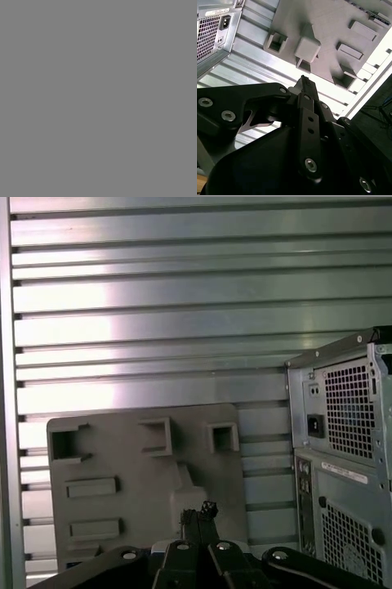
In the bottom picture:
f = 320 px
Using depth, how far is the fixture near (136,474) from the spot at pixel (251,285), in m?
0.260 meters
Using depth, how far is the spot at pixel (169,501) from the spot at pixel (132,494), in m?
0.043 meters
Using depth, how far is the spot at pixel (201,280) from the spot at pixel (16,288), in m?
0.218 meters
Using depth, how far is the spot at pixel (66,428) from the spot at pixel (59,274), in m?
0.186 meters
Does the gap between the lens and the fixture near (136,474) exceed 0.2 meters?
Yes
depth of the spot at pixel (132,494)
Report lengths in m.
0.361 meters
